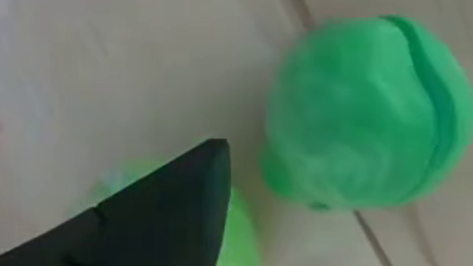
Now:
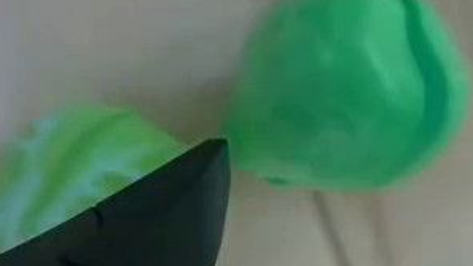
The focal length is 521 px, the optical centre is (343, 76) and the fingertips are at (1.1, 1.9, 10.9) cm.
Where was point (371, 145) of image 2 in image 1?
[392, 163]
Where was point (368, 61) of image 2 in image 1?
[377, 89]
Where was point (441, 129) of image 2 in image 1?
[454, 141]
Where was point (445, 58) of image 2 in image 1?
[448, 77]
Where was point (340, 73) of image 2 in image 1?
[354, 106]
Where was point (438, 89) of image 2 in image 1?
[445, 107]
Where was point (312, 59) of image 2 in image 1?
[329, 99]
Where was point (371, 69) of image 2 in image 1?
[381, 95]
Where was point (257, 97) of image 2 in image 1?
[284, 138]
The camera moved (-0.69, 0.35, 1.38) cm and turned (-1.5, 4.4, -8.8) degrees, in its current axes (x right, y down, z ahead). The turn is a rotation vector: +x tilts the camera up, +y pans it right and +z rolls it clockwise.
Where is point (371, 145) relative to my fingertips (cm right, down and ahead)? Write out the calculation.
Match in image 1: (392, 163)
Lens distortion: small
Corrected for the turn = (392, 163) rotated by (1.5, -4.4, 8.8) degrees = (339, 152)
Disparity in x = 339 - 371 = -32 px
Pixels from centre = 339 - 343 = -4 px
Depth = (focal length * move right - pixels from centre * move ahead) / disparity = (521 * (-0.69) - (-4) * 1.38) / (-32) = (-359.49 - (-5.52)) / (-32) = -353.97 / (-32) = 11.1 cm
Right of the camera = (x - centre x) * depth / focal length = (371 - 343) * 11.1 / 521 = 0.6 cm
Down from the camera = (y - centre y) * depth / focal length = (145 - 76) * 11.1 / 521 = 1.5 cm
From the fingertips = (right, down, depth) - fingertips = (0.6, 1.5, 11.1) - (1.1, 1.9, 10.9) = (-0.5, -0.4, 0.2) cm
Is that point where the fingertips would close? yes
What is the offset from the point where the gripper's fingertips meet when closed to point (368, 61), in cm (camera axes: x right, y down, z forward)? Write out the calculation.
Match in image 1: (377, 89)
Lens distortion: small
Corrected for the turn = (377, 89) rotated by (1.5, -4.4, 8.8) degrees = (336, 77)
Disparity in x = 336 - 368 = -32 px
Pixels from centre = 336 - 343 = -7 px
Depth = (focal length * move right - pixels from centre * move ahead) / disparity = (521 * (-0.69) - (-7) * 1.38) / (-32) = (-359.49 - (-9.66)) / (-32) = -349.83 / (-32) = 10.9 cm
Right of the camera = (x - centre x) * depth / focal length = (368 - 343) * 10.9 / 521 = 0.5 cm
Down from the camera = (y - centre y) * depth / focal length = (61 - 76) * 10.9 / 521 = -0.3 cm
From the fingertips = (right, down, depth) - fingertips = (0.5, -0.3, 10.9) - (1.1, 1.9, 10.9) = (-0.6, -2.2, 0.0) cm
Is that point where the fingertips would close? no
